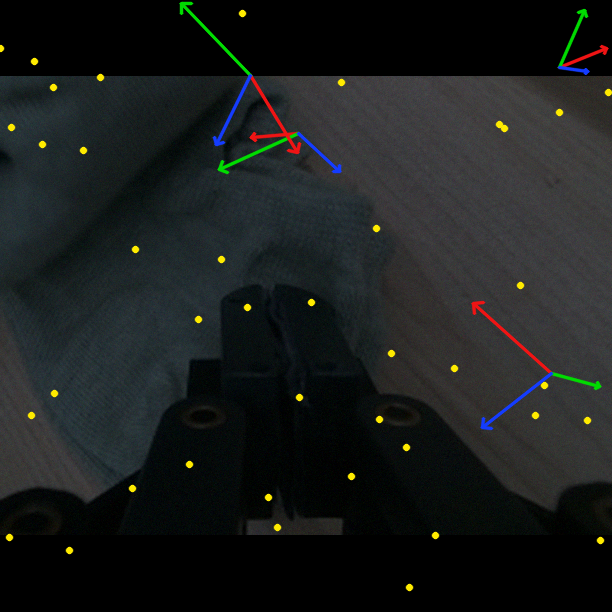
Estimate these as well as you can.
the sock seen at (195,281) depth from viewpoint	4.1 in.
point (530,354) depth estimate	4.3 in.
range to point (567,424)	4.2 in.
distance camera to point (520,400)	4.3 in.
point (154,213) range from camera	4.3 in.
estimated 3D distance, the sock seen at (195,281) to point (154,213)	0.7 in.
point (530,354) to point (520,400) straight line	0.4 in.
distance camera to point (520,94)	4.9 in.
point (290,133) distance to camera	4.9 in.
